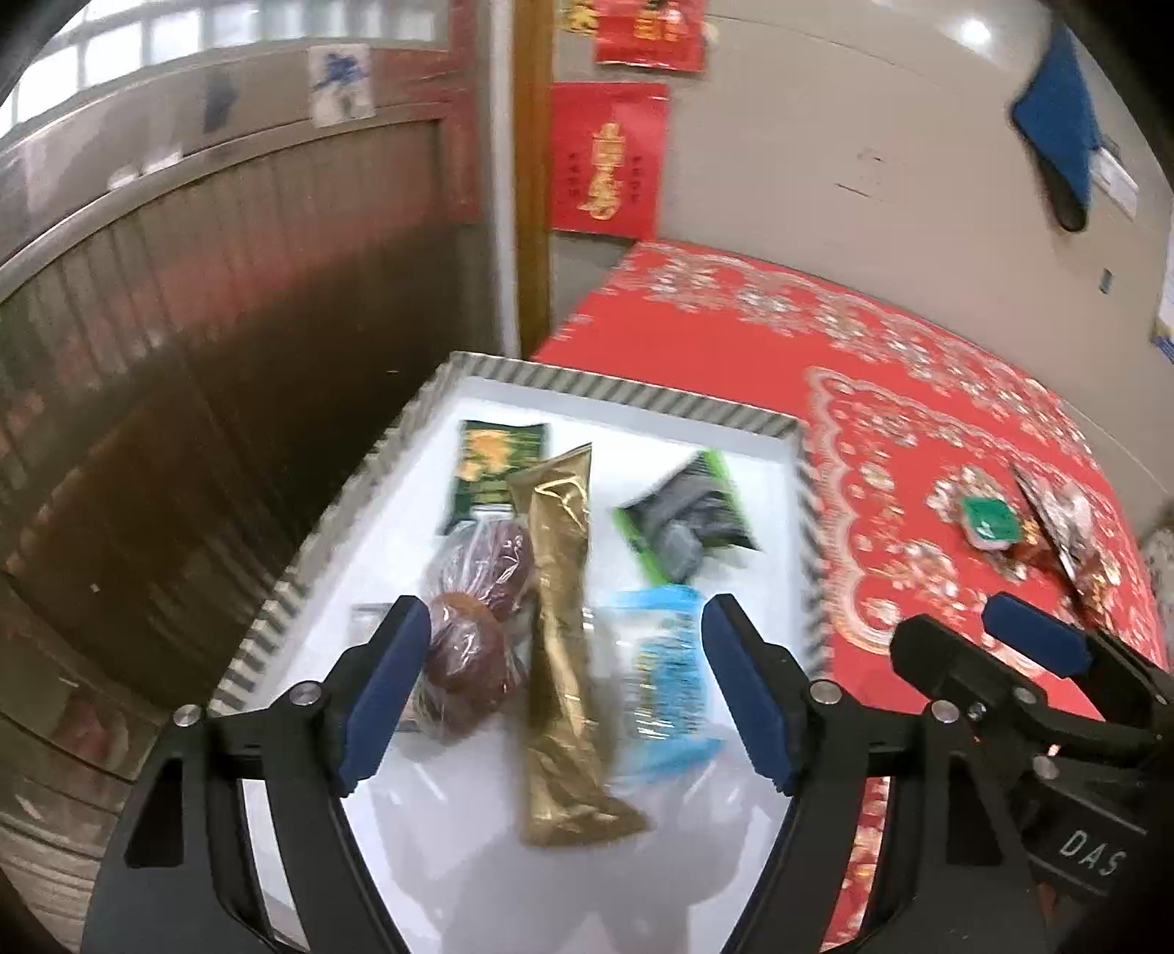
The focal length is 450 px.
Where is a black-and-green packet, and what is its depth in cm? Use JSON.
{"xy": [685, 522], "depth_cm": 20.0}
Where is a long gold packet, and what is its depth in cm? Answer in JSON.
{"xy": [561, 661], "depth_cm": 15.1}
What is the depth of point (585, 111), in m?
0.513
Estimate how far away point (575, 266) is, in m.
0.712
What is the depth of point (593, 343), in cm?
36.7
